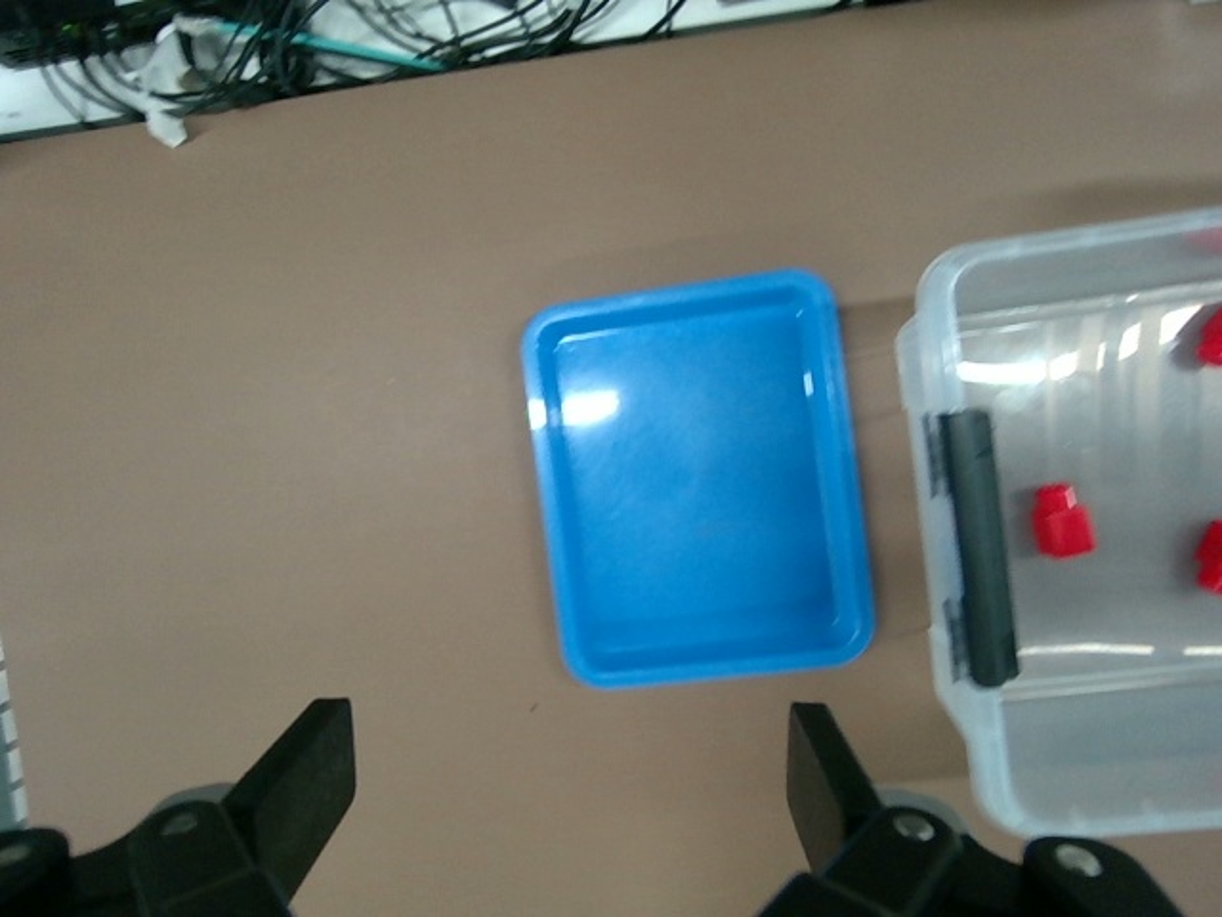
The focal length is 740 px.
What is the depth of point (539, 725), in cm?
67.5
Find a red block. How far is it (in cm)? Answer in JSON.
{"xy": [1062, 524], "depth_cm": 58.6}
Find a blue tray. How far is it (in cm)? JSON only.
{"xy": [690, 405], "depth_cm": 64.9}
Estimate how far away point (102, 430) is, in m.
0.703
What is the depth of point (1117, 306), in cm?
61.2
